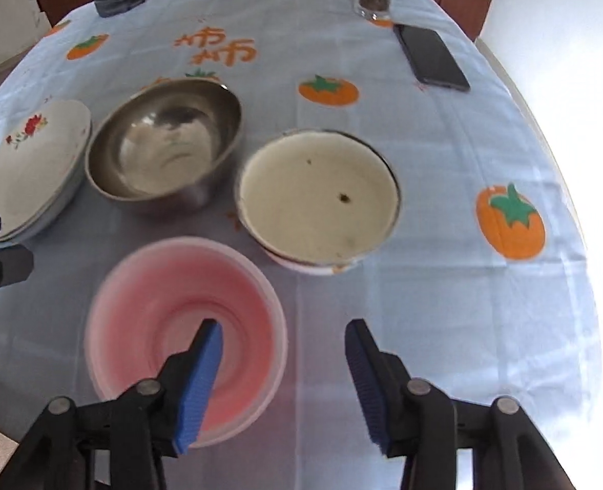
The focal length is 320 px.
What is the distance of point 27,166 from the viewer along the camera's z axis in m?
0.245

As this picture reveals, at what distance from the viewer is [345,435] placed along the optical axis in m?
0.173

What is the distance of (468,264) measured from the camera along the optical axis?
22.6cm

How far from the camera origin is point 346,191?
0.247 meters

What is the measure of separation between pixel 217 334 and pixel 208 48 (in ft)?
1.294

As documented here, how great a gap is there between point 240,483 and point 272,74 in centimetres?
38.4

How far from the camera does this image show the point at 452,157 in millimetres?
273

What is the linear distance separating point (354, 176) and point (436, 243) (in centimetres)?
8.4

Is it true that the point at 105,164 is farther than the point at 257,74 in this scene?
No

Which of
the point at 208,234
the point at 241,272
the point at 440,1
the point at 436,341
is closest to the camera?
the point at 241,272

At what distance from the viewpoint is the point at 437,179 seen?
0.260 metres

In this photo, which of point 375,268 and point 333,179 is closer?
point 375,268

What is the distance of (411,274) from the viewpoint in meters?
0.222

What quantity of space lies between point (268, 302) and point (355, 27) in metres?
0.430

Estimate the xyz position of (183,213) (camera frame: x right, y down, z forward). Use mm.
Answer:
(-93, -25, 235)

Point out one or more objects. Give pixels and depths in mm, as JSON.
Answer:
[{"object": "black phone", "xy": [436, 56], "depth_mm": 347}, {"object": "pink plastic bowl", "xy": [168, 307], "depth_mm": 193}, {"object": "white enamel bowl", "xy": [316, 200], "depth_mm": 246}, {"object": "steel bowl", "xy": [165, 143], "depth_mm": 243}]

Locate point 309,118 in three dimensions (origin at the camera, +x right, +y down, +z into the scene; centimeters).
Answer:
(0.9, -12.2, 28.6)

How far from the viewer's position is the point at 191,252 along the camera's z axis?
0.174 meters
